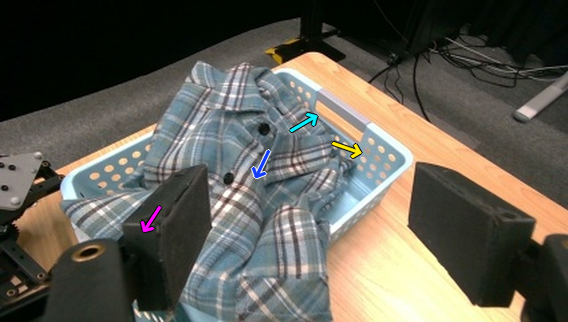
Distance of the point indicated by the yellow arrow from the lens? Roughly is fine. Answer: The point indicated by the yellow arrow sits 356 mm from the camera.
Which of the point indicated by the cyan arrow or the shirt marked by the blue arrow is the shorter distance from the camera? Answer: Looking at the point indicated by the cyan arrow and the shirt marked by the blue arrow, what sits nearer the lens is the shirt marked by the blue arrow.
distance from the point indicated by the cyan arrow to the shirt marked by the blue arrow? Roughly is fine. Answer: In the real scene, the point indicated by the cyan arrow and the shirt marked by the blue arrow are separated by 158 mm, point to point.
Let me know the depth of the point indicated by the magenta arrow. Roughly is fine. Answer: The point indicated by the magenta arrow lies at roughly 63 mm from the camera.
